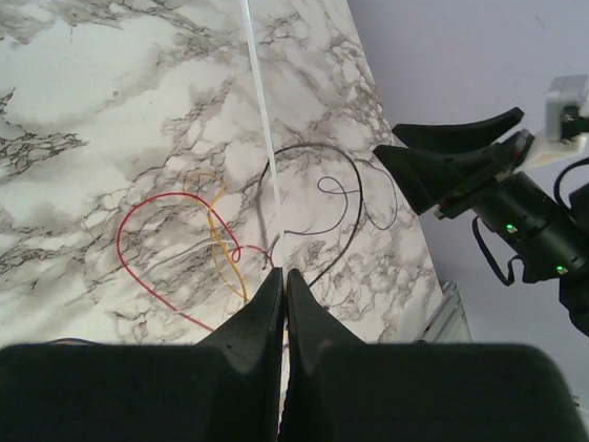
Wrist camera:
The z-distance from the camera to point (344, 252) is 561 mm.
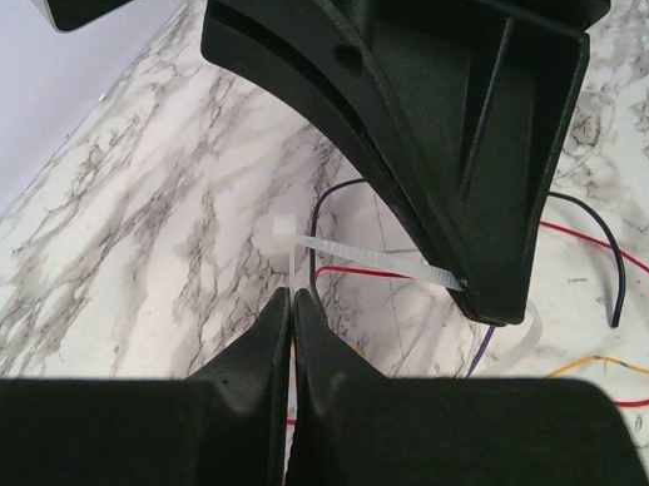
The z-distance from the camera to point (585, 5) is 127 mm.
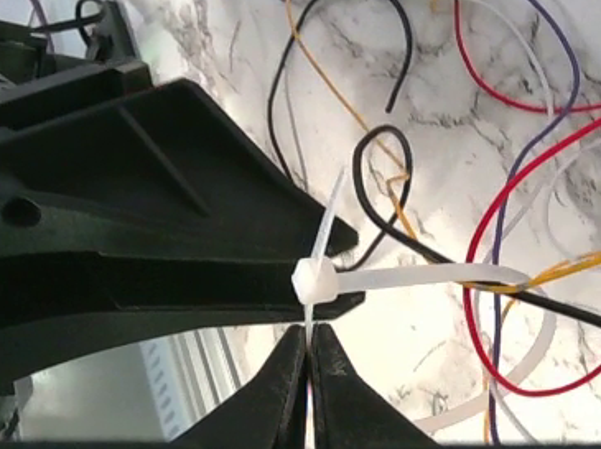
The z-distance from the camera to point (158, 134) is 178 mm.
